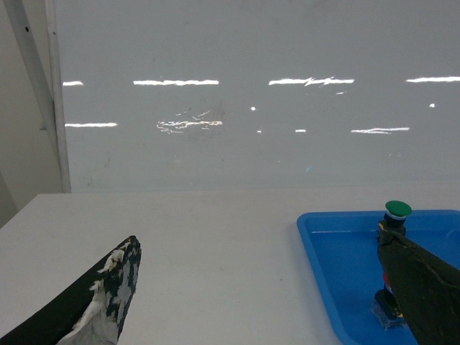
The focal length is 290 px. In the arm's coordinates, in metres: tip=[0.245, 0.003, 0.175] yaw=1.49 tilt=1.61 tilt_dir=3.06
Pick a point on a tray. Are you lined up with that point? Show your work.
Tray: at (338, 252)
Spot straight below the gripper: below the picture
Error right in the picture ~ 0.159 m
Error up in the picture ~ 0.293 m
Picture right, in the arm's axes = (cos(yaw), sin(yaw)) = (cos(1.49), sin(1.49)) = (0.081, 0.997)
Picture up, in the arm's axes = (-sin(yaw), cos(yaw)) = (-0.997, 0.081)
Move = error right * picture right + error up * picture up = 0.159 * (0.081, 0.997) + 0.293 * (-0.997, 0.081) = (-0.279, 0.182) m
New position = tip + move = (0.245, 0.003) + (-0.279, 0.182) = (-0.034, 0.185) m
Distance to move = sqrt((-0.279)**2 + 0.182**2) = 0.333 m
Lined up (within 0.02 m)? 0.333 >= 0.02, so no
